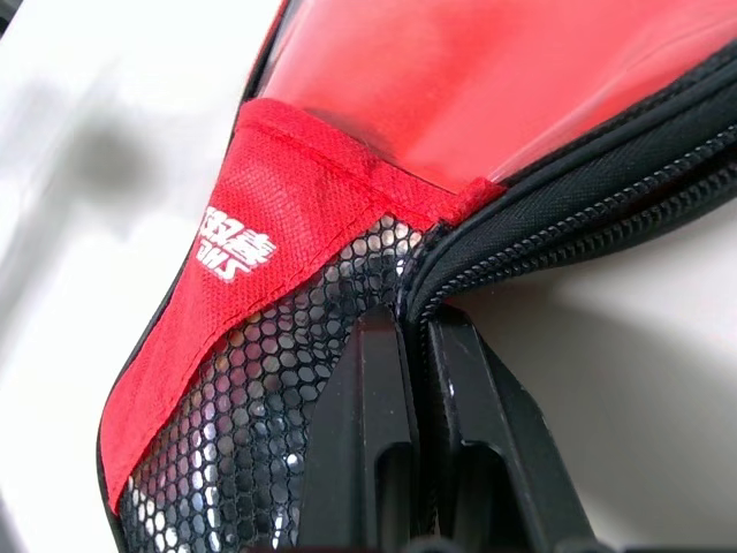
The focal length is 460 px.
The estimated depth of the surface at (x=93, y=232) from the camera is 9.5 in.
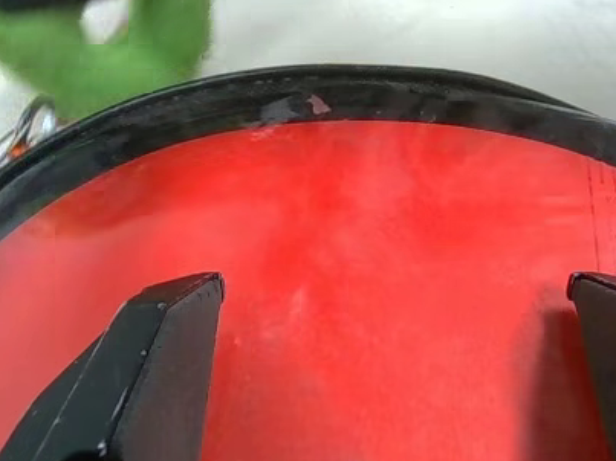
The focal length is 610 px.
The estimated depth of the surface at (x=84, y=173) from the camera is 6.0 in.
